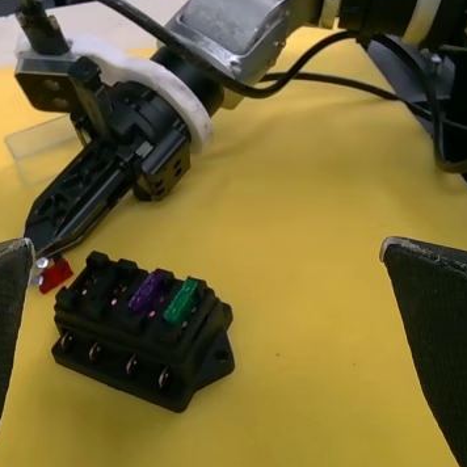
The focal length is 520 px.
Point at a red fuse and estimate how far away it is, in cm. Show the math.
Position in the image: (57, 274)
Edge pixels: (40, 285), (69, 263)
Size in pixels = sqrt((69 - 40)^2 + (285 - 263)^2) = 36 px
Real size ≈ 1.8 cm
Distance = focal length * real size / size in pixels = 520 * 1.8 / 36 = 26.0 cm
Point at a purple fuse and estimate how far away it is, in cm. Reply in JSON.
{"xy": [150, 287], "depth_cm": 20.1}
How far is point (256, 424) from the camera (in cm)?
18.8
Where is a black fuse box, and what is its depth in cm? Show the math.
Position in the image: (141, 331)
Edge pixels: (58, 294), (234, 364)
Size in pixels = sqrt((234 - 58)^2 + (364 - 294)^2) = 189 px
Real size ≈ 7.5 cm
Distance = focal length * real size / size in pixels = 520 * 7.5 / 189 = 20.6 cm
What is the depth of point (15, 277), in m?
0.10
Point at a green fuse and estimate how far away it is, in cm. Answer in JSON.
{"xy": [179, 308], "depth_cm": 18.8}
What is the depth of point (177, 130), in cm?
27.3
